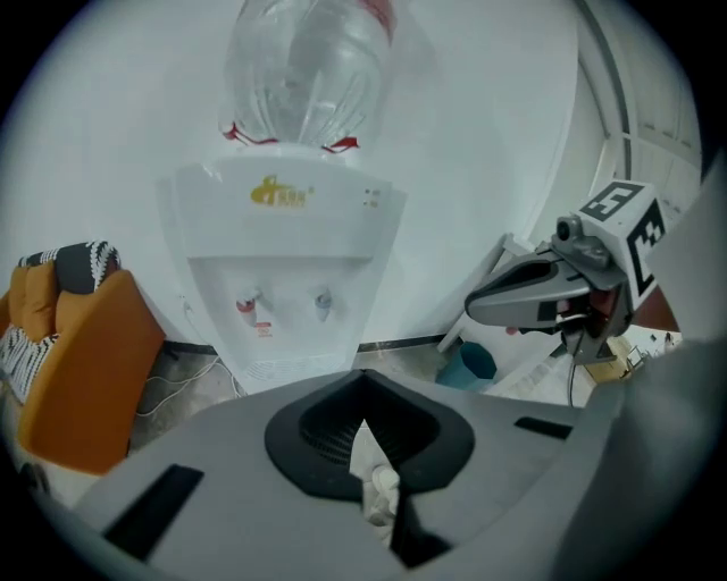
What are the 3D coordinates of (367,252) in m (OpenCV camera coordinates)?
(0.005, -0.048, 0.227)

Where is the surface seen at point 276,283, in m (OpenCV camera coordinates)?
(-0.134, -0.008, 0.248)

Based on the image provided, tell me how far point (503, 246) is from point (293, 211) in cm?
90.2

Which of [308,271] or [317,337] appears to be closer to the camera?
[308,271]

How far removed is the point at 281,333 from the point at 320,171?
0.291 m

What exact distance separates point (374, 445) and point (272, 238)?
2.737 feet

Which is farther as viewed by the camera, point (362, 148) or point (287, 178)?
point (362, 148)

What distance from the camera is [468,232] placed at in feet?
1.985

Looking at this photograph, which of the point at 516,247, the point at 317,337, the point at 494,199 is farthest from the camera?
the point at 516,247

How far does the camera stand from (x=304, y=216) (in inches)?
6.78

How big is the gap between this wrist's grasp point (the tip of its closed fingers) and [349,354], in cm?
31.4

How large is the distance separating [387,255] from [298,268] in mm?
136

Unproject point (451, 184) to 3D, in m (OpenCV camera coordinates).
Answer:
(0.284, -0.337, 0.471)

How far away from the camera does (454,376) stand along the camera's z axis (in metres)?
0.719

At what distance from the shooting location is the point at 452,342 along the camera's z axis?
1010mm

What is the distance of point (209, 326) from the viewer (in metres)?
0.214

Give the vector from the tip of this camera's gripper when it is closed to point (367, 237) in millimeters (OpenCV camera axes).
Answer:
(-3, -118, 103)

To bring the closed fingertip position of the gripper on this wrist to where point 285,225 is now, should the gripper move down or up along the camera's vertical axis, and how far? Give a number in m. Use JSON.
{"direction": "up", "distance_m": 0.122}

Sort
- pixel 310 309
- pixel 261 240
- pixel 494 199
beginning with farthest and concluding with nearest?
pixel 494 199, pixel 310 309, pixel 261 240

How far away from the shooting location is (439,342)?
3.672ft

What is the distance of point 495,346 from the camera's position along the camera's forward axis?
2.373 feet

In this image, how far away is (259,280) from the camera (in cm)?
23.5

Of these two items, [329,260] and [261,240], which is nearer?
[261,240]

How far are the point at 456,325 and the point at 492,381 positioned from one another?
1.307 feet

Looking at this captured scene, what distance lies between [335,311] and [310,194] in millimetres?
216

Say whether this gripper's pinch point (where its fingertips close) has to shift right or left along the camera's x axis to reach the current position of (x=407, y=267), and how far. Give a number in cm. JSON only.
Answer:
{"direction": "right", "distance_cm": 15.8}

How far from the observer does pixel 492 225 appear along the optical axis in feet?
2.004
